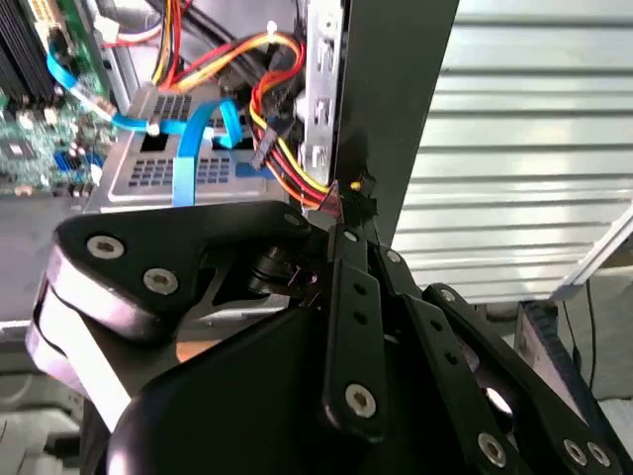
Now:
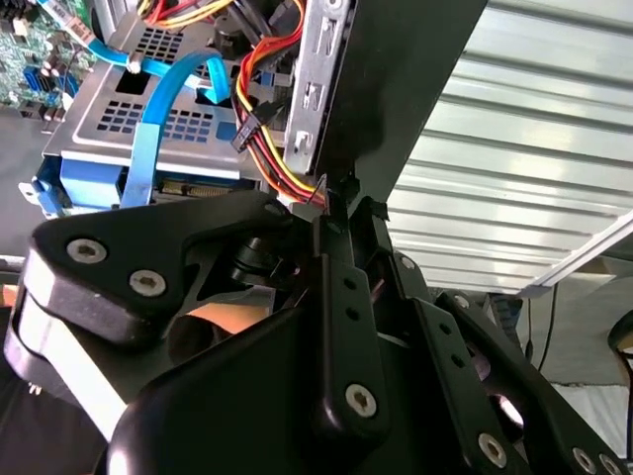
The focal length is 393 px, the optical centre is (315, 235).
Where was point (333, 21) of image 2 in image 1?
[331, 42]
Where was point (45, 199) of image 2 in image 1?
hidden
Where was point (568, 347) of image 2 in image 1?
[620, 356]
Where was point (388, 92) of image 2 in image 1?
[389, 95]
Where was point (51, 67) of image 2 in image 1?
[78, 147]
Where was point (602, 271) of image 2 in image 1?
[630, 262]
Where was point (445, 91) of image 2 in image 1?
[438, 108]
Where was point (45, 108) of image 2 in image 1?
[73, 186]
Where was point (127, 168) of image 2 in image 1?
hidden
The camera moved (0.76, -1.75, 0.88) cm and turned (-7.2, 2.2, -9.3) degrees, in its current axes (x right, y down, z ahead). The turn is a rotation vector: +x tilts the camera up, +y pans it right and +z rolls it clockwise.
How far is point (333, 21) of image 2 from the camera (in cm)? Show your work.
Match in image 1: (331, 42)
Lens distortion: small
With the camera's turn undone = (331, 42) rotated by (7.2, -2.2, 9.3) degrees = (354, -18)
Parallax in y = -18 − 21 = -39 px
Pixels from centre = -18 − 235 = -253 px
Depth = (focal length × move down − pixels from centre × move ahead) ÷ parallax = (393 × (-1.75) − (-253) × 0.88) ÷ (-39) = (-687.75 − (-222.64)) ÷ (-39) = -465.11 ÷ (-39) = 11.9 cm
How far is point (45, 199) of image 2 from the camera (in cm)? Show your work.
Match in image 1: hidden, so can't triangulate
Depth by eye ≈ 20.0 cm
